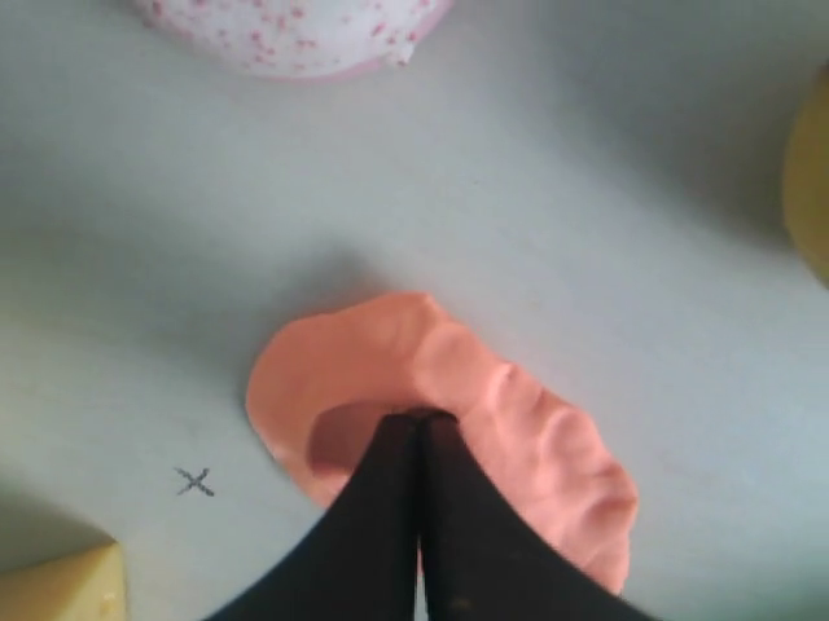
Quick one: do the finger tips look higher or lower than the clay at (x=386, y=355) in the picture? lower
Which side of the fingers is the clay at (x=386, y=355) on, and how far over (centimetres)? 0.7 cm to the left
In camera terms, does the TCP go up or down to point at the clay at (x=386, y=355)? up
